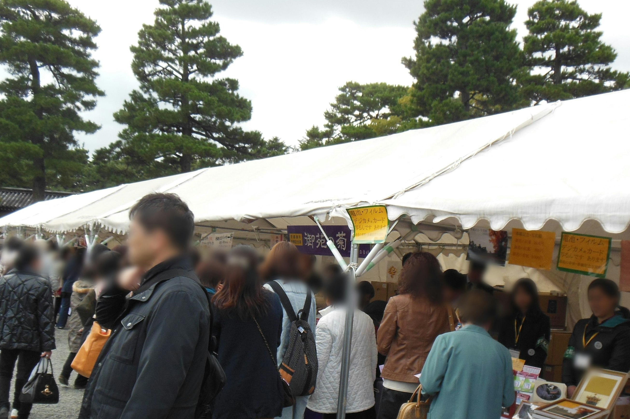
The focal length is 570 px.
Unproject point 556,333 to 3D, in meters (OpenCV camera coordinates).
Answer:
(3.06, 1.58, 7.26)

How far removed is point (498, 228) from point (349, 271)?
1122 mm

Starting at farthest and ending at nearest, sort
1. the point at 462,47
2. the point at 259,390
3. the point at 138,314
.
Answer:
the point at 462,47 → the point at 259,390 → the point at 138,314

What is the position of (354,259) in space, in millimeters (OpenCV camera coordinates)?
(268, 340, 3892)

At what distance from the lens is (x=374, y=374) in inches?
161

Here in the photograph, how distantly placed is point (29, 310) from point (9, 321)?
0.57 ft

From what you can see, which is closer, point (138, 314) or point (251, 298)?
point (138, 314)

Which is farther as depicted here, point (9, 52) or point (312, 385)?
point (9, 52)

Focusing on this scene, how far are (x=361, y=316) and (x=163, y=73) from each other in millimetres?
21345

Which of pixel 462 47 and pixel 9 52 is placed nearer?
pixel 462 47

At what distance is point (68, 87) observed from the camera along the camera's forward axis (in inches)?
980

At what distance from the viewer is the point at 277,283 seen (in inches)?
142

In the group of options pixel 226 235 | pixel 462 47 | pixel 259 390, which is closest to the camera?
pixel 259 390

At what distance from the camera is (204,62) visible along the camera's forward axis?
2274 cm

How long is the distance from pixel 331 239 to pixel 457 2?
16.9 m

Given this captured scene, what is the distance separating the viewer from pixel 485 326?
3.01 meters

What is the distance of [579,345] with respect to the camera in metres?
4.04

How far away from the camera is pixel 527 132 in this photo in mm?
4448

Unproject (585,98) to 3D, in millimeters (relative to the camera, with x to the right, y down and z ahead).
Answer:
(2208, -906, 4700)

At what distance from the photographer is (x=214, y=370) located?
2.05 meters

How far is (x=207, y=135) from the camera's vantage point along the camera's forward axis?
2308cm

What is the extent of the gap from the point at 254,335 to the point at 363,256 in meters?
1.43

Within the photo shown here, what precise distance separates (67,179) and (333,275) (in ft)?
73.2
